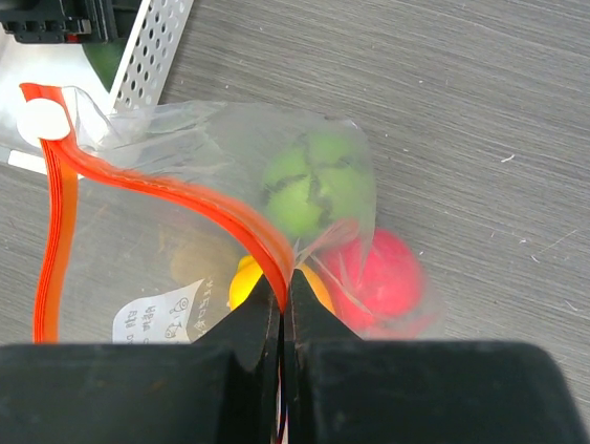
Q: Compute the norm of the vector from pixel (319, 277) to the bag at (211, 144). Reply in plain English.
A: 155 millimetres
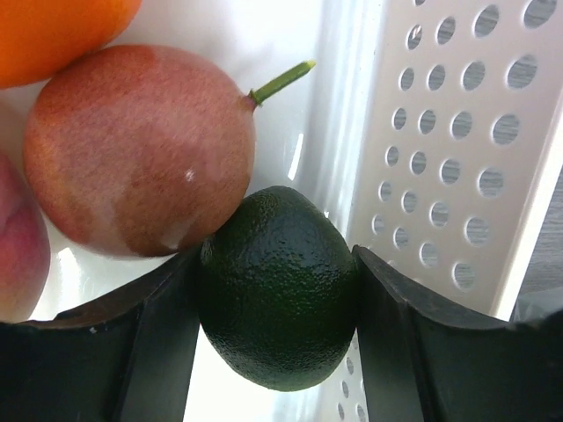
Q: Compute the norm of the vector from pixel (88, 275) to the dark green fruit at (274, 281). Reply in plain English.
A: 85 millimetres
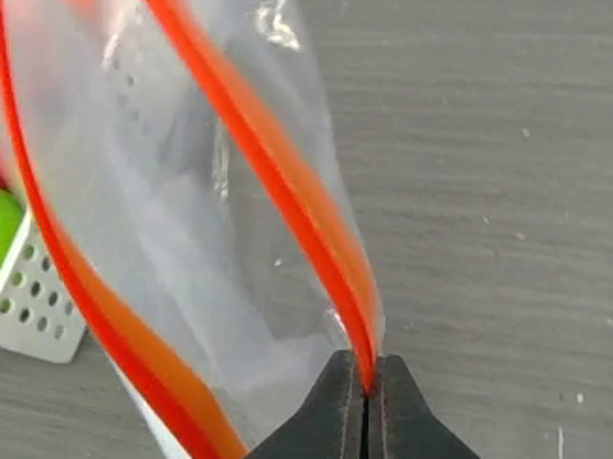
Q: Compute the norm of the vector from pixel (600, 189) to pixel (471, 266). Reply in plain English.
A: 80 millimetres
